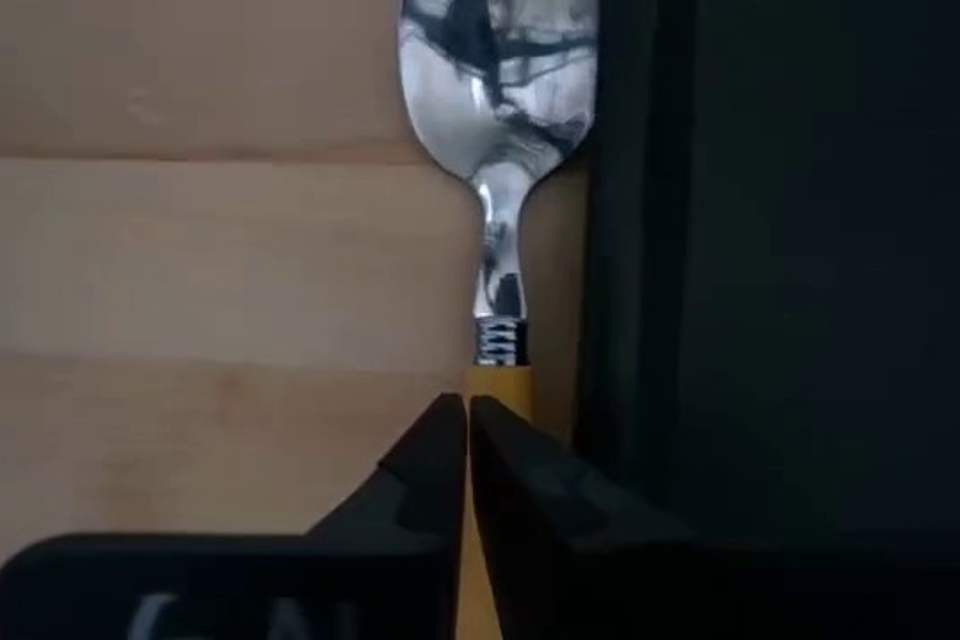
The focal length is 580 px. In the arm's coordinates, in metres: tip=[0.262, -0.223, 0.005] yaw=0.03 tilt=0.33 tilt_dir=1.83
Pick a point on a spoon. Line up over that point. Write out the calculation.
Spoon: pixel (498, 107)
Going straight down, the gripper lands at: (470, 406)
Gap right in the picture ≈ 0.006 m
Gap up in the picture ≈ 0.067 m
Picture right, in the arm's axes = (cos(yaw), sin(yaw)) = (cos(0.03), sin(0.03)) = (1.000, 0.030)
Picture up, in the arm's axes = (-sin(yaw), cos(yaw)) = (-0.030, 1.000)
Move = gap right × picture right + gap up × picture up = 0.006 × (1.000, 0.030) + 0.067 × (-0.030, 1.000) = (0.004, 0.067) m
New position = tip + move = (0.262, -0.223) + (0.004, 0.067) = (0.266, -0.156) m
Length of the move = √(0.004² + 0.067²) = 0.067 m
Lined up to begin with (within 0.02 m)? 0.067 ≥ 0.02, so no
